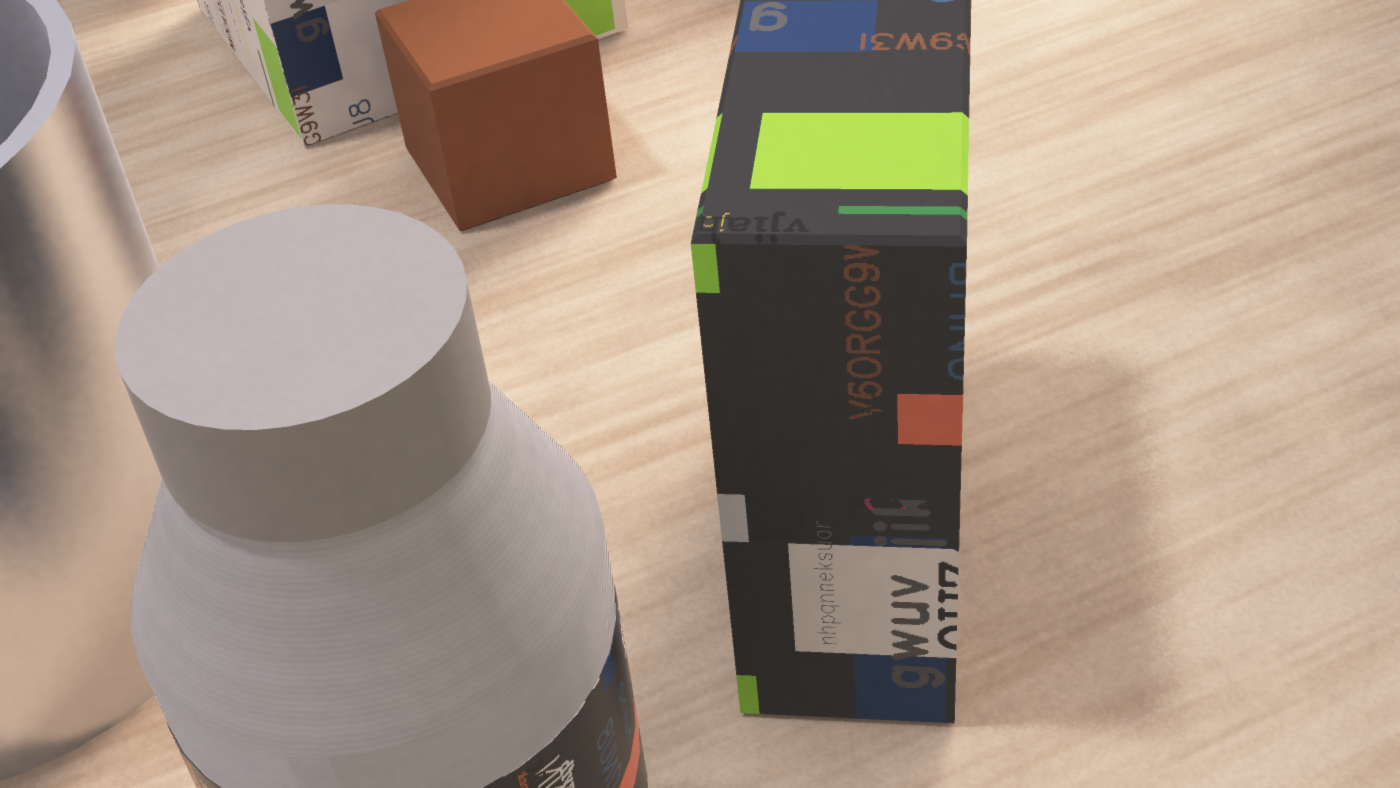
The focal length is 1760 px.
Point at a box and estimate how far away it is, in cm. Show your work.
Position in the image: (839, 351)
Edges: (702, 356), (963, 361)
Apparent size = √((963 − 702)² + (361 − 356)²) = 261 px
Real size ≈ 2.9 cm
Depth = focal length × real size / apparent size = 1760 × 2.9 / 261 = 19.6 cm
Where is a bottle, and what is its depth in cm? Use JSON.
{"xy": [361, 526], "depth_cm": 14.8}
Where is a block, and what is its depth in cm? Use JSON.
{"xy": [498, 102], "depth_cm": 31.6}
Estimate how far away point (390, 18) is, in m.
0.327
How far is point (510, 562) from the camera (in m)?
0.157
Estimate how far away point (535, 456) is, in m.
0.165
